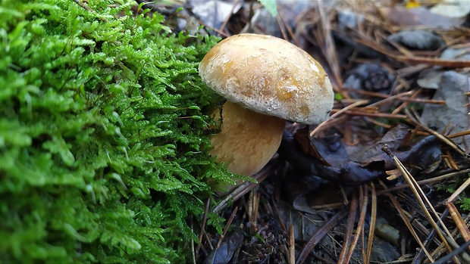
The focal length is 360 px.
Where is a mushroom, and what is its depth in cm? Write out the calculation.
Location: (262, 96)
Opposite edges: (233, 172), (283, 40)
Apparent size = √((283 − 233)² + (172 − 40)²) = 141 px
Physical size ≈ 5.8 cm
Depth = focal length × physical size ÷ apparent size = 360 × 5.8 ÷ 141 = 14.8 cm
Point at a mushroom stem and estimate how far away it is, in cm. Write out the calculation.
Location: (246, 139)
Opposite edges: (217, 159), (280, 118)
Apparent size = √((280 − 217)² + (159 − 118)²) = 75 px
Physical size ≈ 3.5 cm
Depth = focal length × physical size ÷ apparent size = 360 × 3.5 ÷ 75 = 16.8 cm
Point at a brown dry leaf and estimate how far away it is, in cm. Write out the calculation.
Location: (417, 17)
Opposite edges: (379, 11), (461, 23)
Apparent size = √((461 − 379)² + (23 − 11)²) = 83 px
Physical size ≈ 7.4 cm
Depth = focal length × physical size ÷ apparent size = 360 × 7.4 ÷ 83 = 32.1 cm
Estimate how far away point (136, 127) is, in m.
0.14
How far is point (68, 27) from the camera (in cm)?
13.5
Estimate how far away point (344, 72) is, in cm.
28.6
